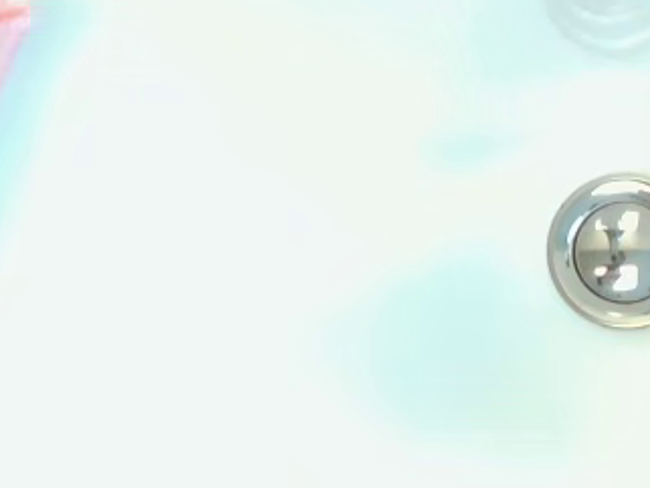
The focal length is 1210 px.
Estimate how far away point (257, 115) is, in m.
0.493
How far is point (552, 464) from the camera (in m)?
0.475
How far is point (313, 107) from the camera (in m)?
0.493
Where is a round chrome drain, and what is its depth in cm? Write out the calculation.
Pixel: (622, 238)
Edge pixels: (624, 176), (624, 327)
Span in pixels = 327 - 176 = 151 px
Real span: about 6.1 cm
Depth = focal length * real span / span in pixels = 1210 * 6.1 / 151 = 48.9 cm
